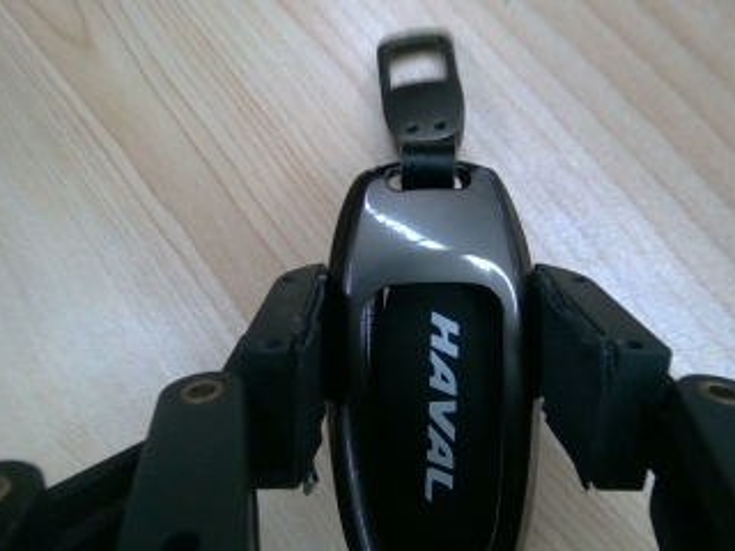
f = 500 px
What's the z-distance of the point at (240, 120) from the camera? Roughly 15.0 cm.
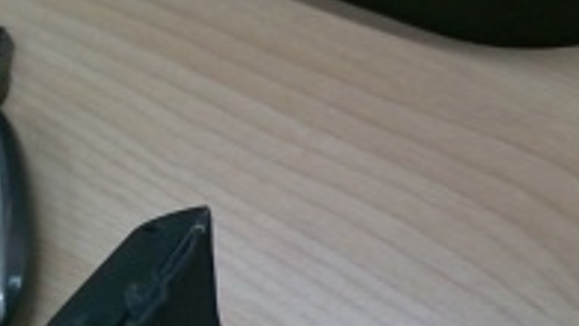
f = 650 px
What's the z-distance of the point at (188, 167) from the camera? Roughly 20.8 cm.
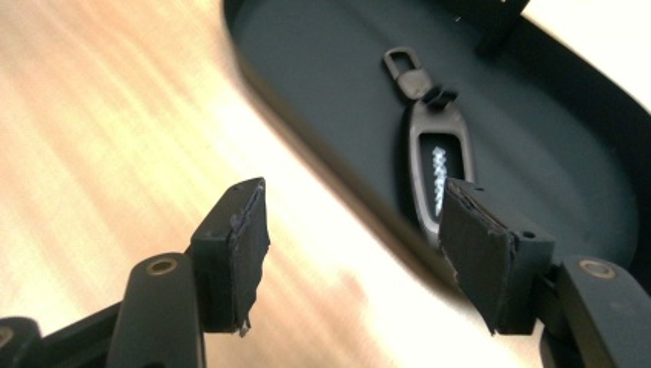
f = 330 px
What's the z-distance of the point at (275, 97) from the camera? Roughly 19.6 cm.
